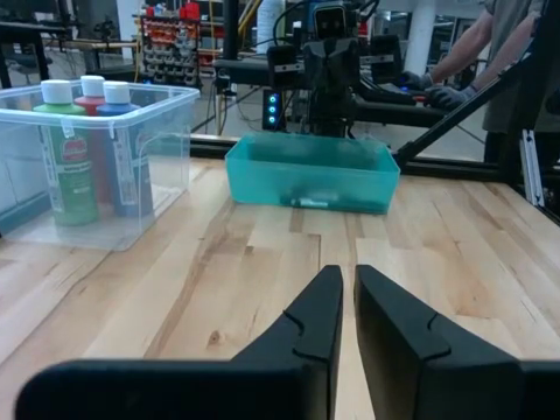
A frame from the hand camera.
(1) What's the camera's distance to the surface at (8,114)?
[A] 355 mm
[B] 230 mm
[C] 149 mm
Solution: A
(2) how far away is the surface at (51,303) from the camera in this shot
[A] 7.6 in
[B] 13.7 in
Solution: B
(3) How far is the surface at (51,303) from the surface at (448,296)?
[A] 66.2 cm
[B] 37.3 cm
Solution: B
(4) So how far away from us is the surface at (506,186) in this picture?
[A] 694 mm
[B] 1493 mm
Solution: A
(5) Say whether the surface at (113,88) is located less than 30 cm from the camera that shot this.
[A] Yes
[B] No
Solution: B
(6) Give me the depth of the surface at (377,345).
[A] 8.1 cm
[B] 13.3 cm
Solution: A
